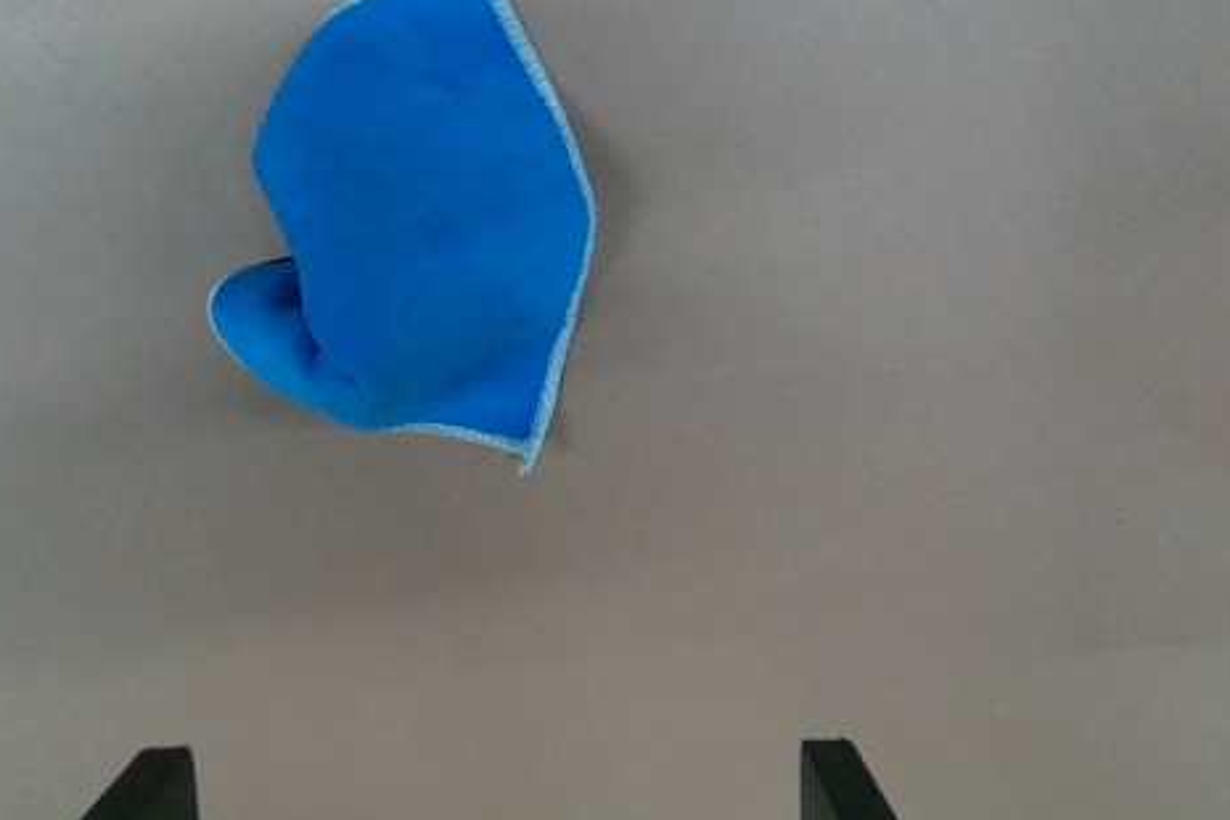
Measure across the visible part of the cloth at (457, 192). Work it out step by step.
Physical size ≈ 12.8 cm
Edge pixels: (257, 142), (594, 226)
Size in pixels = √((594 − 257)² + (226 − 142)²) = 347 px
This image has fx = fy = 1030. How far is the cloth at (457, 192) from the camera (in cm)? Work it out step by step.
Depth = focal length × physical size ÷ size in pixels = 1030 × 12.8 ÷ 347 = 38.0 cm
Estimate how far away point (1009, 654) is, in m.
0.487
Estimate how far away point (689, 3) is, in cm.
37.2
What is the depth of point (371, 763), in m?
0.541
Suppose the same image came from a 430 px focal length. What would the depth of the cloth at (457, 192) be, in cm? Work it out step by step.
Depth = focal length × physical size ÷ size in pixels = 430 × 12.8 ÷ 347 = 15.9 cm
